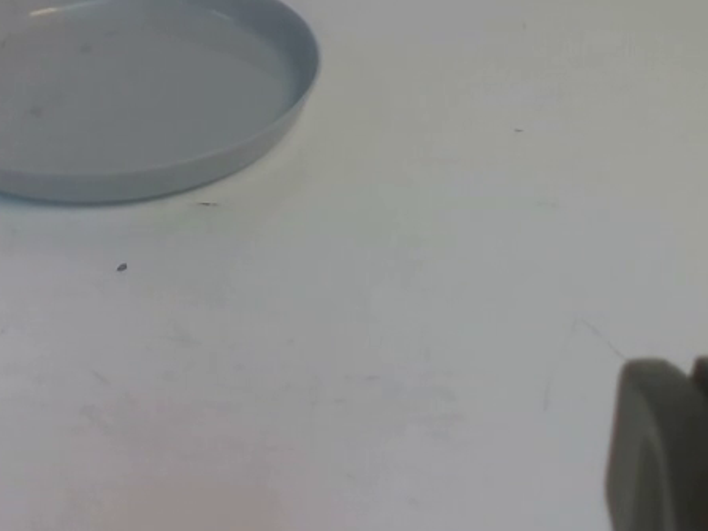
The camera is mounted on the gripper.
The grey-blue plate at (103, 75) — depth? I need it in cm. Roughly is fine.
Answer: 39 cm
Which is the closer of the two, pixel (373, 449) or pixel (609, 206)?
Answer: Pixel (373, 449)
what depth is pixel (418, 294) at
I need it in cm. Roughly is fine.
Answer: 31 cm
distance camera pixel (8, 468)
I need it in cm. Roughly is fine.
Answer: 25 cm
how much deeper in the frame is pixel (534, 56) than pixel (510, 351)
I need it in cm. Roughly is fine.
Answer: 13 cm
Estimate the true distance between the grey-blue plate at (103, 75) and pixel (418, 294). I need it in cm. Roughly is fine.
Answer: 17 cm
